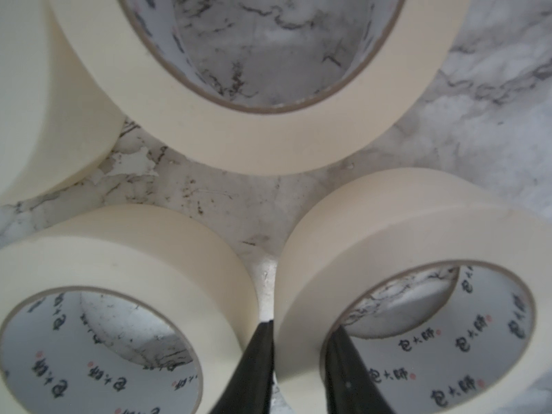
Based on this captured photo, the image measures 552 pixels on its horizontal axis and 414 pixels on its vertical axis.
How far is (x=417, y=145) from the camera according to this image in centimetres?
10.2

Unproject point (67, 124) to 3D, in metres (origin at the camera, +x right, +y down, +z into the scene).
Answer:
(-0.067, -0.025, 0.080)

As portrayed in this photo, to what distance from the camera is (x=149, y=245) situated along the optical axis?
8.7cm

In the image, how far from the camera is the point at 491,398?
9.4 centimetres

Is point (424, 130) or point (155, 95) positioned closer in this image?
point (155, 95)

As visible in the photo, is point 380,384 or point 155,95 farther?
point 380,384

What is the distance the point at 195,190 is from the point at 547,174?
17.1 centimetres

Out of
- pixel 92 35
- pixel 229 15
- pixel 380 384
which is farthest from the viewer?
pixel 380 384

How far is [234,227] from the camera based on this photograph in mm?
117

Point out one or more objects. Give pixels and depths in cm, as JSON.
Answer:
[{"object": "marble table", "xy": [534, 144], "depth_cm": 10.0}]

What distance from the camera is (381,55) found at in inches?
2.48

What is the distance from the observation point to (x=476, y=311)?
10.5cm

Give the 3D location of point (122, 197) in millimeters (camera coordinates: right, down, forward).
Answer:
(-72, -4, 115)

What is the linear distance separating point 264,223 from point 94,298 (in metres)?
0.10

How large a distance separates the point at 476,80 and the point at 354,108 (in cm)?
7.3

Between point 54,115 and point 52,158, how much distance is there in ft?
0.05

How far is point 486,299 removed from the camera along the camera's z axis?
100mm

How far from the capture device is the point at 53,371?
0.388 ft
